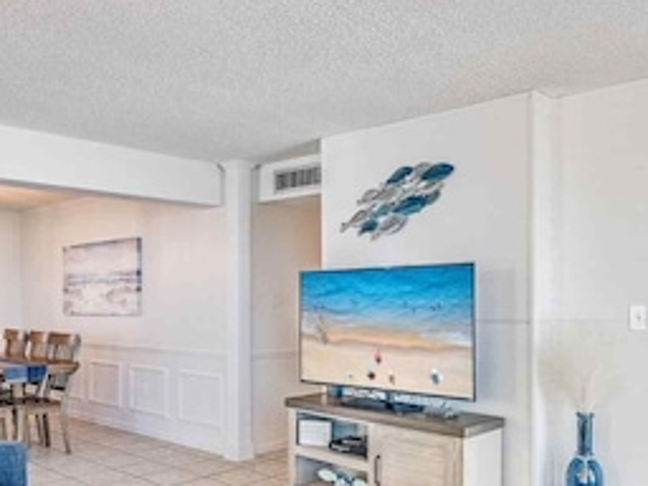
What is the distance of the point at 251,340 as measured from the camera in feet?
17.6

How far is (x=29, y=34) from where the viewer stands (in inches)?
106

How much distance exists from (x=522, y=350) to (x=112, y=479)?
3017 mm

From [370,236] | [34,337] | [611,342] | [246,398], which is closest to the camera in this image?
[611,342]

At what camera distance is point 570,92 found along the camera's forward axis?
12.0 ft

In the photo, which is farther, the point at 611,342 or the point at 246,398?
the point at 246,398

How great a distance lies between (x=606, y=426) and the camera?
11.3 ft

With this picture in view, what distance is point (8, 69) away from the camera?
3093 millimetres

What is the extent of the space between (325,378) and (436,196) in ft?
4.23

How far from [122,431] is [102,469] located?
142 cm

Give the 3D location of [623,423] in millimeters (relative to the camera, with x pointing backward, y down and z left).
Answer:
(-3370, 937, -1517)

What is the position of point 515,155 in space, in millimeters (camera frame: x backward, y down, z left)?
(-3624, -446, -1007)

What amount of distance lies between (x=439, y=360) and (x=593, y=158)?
1.34 m

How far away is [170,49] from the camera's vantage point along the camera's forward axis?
290 cm

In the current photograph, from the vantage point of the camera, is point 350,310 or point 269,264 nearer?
point 350,310

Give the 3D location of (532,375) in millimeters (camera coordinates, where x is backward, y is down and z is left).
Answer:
(-3511, 722, -1098)

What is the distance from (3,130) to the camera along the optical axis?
13.4ft

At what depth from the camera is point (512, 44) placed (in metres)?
2.94

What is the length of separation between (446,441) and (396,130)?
1.90m

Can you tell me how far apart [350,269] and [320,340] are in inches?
18.9

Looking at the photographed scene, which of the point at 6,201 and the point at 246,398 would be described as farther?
the point at 6,201

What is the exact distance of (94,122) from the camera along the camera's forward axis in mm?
4055

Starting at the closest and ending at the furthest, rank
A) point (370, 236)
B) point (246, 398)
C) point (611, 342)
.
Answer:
point (611, 342) < point (370, 236) < point (246, 398)
